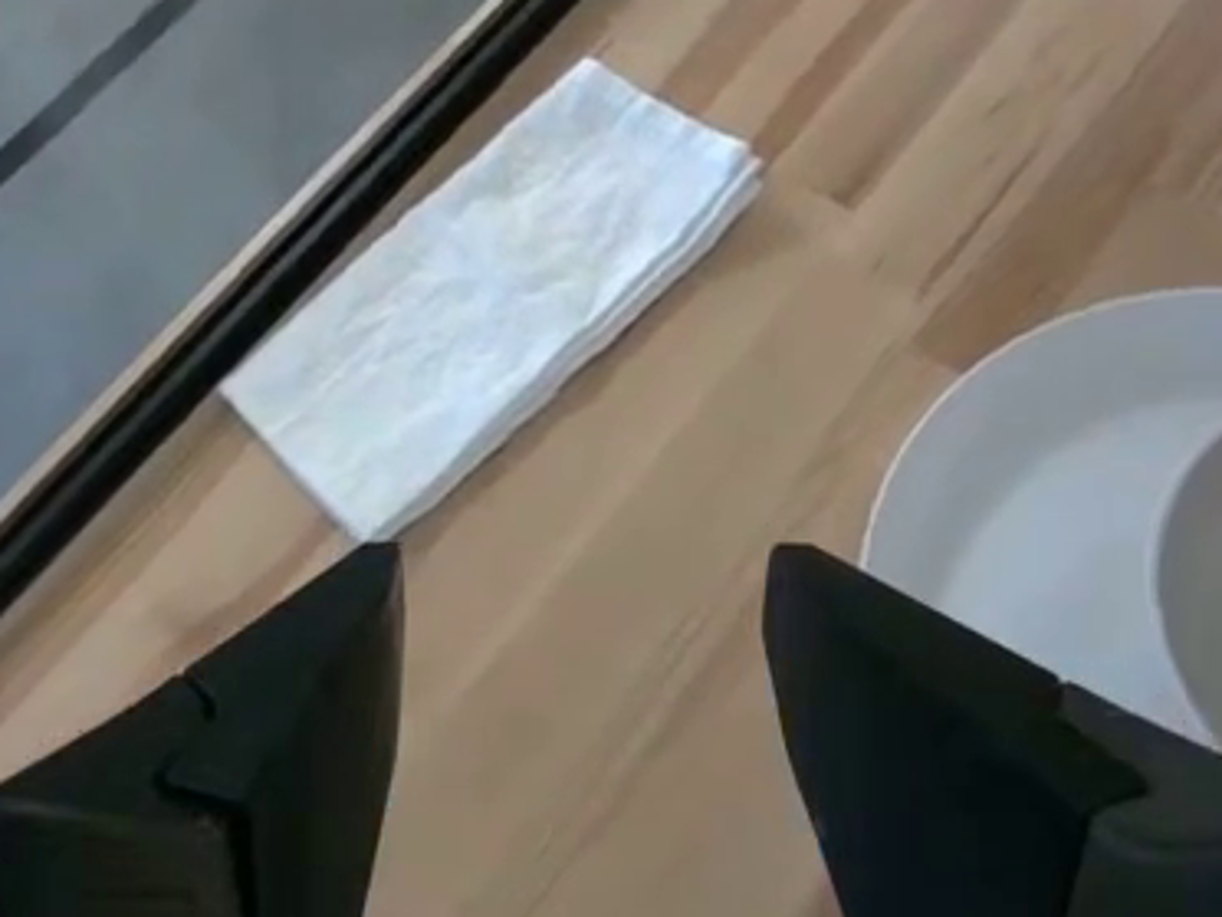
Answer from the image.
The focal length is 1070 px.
Operator: In three-dimensional space, how far apart are the plate at x=1046, y=451 and the white napkin at x=405, y=373?
Robot: 25.6 centimeters
Operator: which one is more distant the plate at x=1046, y=451 or the white napkin at x=405, y=373
Robot: the white napkin
Operator: Estimate the actual length of the white napkin at x=405, y=373.
Robot: 23.6 centimeters
